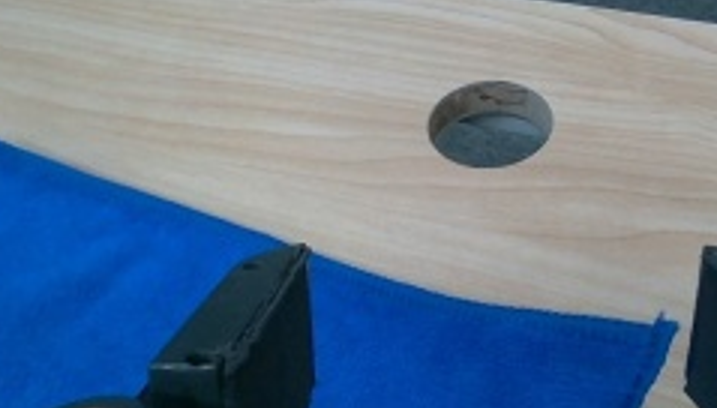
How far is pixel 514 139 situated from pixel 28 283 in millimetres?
189

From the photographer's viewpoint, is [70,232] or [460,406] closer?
[460,406]

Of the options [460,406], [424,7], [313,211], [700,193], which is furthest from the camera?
[424,7]

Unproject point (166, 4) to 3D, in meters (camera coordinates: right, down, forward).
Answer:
(-0.098, -0.103, 0.363)

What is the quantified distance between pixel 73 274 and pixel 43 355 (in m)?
0.033

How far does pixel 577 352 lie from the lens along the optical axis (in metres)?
0.189

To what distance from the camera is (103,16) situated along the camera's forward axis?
367 mm

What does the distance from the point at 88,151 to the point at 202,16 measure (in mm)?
97

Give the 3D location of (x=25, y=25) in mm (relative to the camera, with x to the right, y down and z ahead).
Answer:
(-173, -93, 375)

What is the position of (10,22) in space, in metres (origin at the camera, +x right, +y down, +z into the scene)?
(-0.182, -0.095, 0.379)

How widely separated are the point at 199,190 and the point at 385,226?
3.13 inches

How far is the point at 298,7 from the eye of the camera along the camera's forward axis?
1.108 feet

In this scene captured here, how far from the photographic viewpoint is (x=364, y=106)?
0.281m

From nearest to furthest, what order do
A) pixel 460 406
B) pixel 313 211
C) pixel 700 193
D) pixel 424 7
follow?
pixel 460 406, pixel 700 193, pixel 313 211, pixel 424 7

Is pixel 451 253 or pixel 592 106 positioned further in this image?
pixel 592 106

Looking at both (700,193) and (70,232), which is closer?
(700,193)

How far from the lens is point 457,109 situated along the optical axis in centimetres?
27.1

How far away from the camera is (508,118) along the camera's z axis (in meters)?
0.262

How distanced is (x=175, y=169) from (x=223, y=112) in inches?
1.38

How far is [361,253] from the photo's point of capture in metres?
0.231

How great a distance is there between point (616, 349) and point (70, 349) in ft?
0.588

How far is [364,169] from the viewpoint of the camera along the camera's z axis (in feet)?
0.845

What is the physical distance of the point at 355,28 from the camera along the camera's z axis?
1.043 ft
